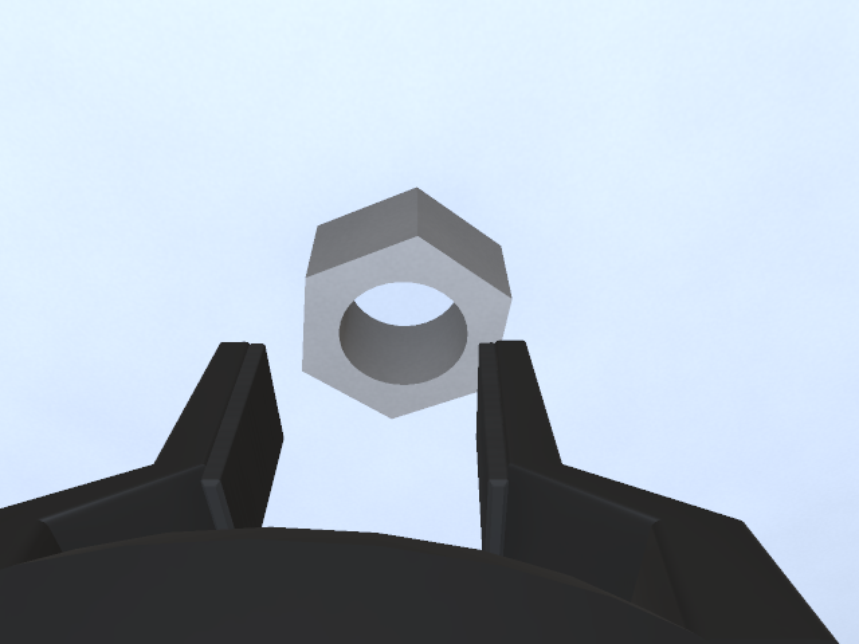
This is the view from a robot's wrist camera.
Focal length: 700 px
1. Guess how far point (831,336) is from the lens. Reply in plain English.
Depth: 5.4 inches.
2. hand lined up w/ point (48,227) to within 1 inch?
No.
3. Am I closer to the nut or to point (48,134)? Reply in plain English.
The nut is nearer.
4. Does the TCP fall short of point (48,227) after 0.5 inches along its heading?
Yes.
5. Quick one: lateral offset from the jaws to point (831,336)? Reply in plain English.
Around 3.4 inches to the right.
